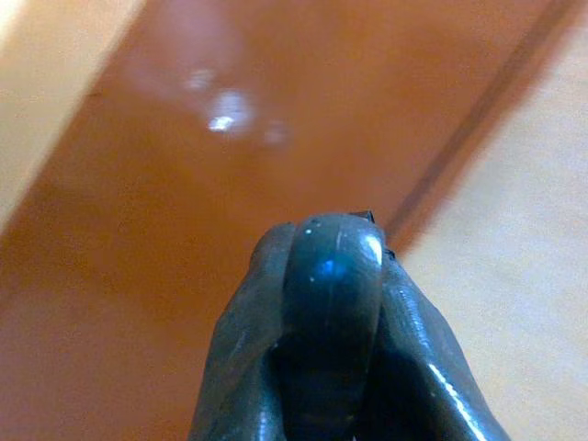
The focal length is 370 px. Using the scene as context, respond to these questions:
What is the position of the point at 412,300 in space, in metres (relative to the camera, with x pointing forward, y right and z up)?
(0.064, 0.020, -0.015)

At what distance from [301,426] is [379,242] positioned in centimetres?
3.3

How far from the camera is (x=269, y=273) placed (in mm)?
69

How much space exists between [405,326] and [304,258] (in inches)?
0.77

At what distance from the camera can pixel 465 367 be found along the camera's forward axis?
0.059 m

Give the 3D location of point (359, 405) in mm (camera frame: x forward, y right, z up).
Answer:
(60, 10, -30)

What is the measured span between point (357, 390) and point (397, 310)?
0.014 meters

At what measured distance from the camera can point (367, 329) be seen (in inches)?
2.24

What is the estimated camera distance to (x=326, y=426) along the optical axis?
0.060m

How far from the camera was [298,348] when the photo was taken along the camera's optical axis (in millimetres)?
56

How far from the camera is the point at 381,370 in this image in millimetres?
58

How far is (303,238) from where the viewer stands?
63mm

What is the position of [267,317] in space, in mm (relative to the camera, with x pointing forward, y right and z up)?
(61, -4, -16)

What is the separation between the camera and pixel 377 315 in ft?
0.193

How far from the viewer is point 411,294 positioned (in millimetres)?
66

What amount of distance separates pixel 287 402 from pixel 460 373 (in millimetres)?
27
